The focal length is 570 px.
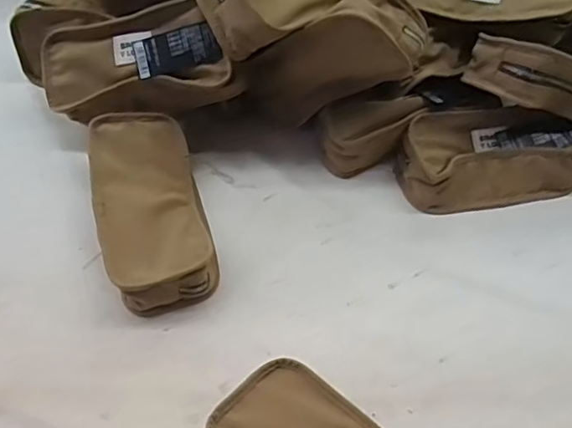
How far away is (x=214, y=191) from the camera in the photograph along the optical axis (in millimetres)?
559

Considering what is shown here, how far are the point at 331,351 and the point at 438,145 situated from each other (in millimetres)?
234

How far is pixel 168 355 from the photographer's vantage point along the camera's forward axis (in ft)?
1.510

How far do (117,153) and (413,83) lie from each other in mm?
294

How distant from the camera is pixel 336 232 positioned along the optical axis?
542 millimetres

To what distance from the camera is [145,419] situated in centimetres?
42.7

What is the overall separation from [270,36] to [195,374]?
0.287m

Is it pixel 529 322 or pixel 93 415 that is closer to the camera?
pixel 93 415

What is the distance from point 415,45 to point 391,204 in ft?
0.517

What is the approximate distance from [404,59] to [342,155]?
0.117 meters

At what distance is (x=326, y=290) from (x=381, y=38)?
220 mm

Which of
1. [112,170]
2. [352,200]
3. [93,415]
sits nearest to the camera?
[93,415]

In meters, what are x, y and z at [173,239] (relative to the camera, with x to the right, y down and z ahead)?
(-0.095, 0.022, 0.481)

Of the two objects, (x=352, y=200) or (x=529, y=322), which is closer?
(x=529, y=322)

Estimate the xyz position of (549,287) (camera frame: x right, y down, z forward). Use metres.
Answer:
(0.247, 0.069, 0.535)

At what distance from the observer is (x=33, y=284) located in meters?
0.493

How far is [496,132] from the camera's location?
583 mm

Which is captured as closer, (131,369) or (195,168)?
(131,369)

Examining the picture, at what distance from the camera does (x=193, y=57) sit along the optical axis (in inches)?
20.28

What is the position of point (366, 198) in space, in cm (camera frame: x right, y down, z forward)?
(8.0, -1.5, 56.9)

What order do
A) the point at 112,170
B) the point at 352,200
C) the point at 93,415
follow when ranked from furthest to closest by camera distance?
the point at 352,200 → the point at 112,170 → the point at 93,415

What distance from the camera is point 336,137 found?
0.553 m

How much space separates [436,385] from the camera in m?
0.461
